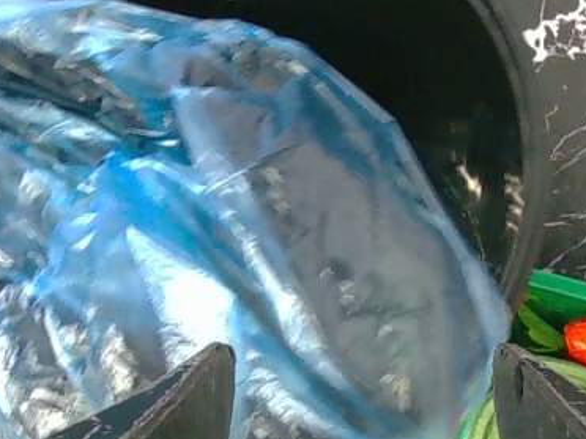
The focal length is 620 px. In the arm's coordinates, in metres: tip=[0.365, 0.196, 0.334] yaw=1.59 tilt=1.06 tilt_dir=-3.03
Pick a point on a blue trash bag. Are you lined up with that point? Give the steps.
Blue trash bag: at (134, 186)
Going straight down, the gripper lands at: (394, 368)
Error right in the picture ≈ -0.090 m
Error up in the picture ≈ 0.064 m
Picture right, in the arm's axes = (cos(yaw), sin(yaw)) = (cos(1.59), sin(1.59)) = (-0.019, 1.000)
Picture up, in the arm's axes = (-sin(yaw), cos(yaw)) = (-1.000, -0.019)
Move = error right × picture right + error up × picture up = -0.090 × (-0.019, 1.000) + 0.064 × (-1.000, -0.019) = (-0.062, -0.091) m
New position = tip + move = (0.365, 0.196) + (-0.062, -0.091) = (0.303, 0.105) m
Length of the move = √((-0.062)² + (-0.091)²) = 0.110 m
Lined up (within 0.02 m)? 0.110 ≥ 0.02, so no
